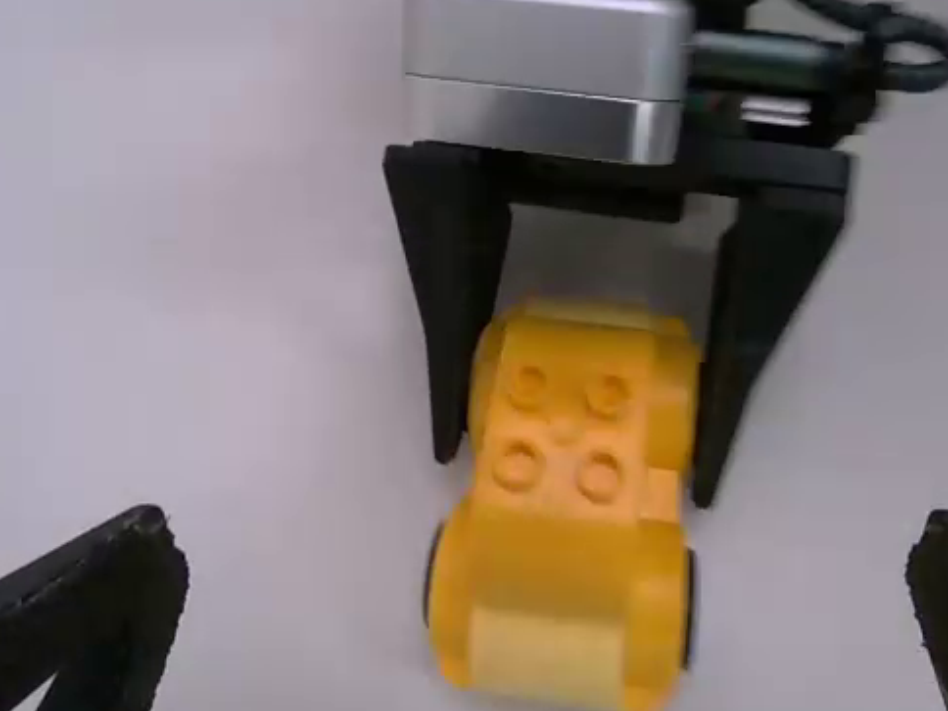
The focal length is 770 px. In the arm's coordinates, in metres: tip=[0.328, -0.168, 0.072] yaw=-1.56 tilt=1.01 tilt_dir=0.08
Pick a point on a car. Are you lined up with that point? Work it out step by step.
Car: pixel (580, 474)
Going straight down, the gripper lands at: (582, 626)
Offset right in the picture ≈ 0.001 m
Offset up in the picture ≈ 0.028 m
Picture right, in the arm's axes = (cos(yaw), sin(yaw)) = (cos(-1.56), sin(-1.56)) = (0.011, -1.000)
Picture up, in the arm's axes = (-sin(yaw), cos(yaw)) = (1.000, 0.011)
Move = offset right · picture right + offset up · picture up = 0.001 · (0.011, -1.000) + 0.028 · (1.000, 0.011) = (0.028, -0.001) m
Target = tip + move = (0.328, -0.168) + (0.028, -0.001) = (0.356, -0.169) m
Length of the move = √(0.028² + (-0.001)²) = 0.028 m
Lined up (within 0.02 m)? 0.028 ≥ 0.02, so no
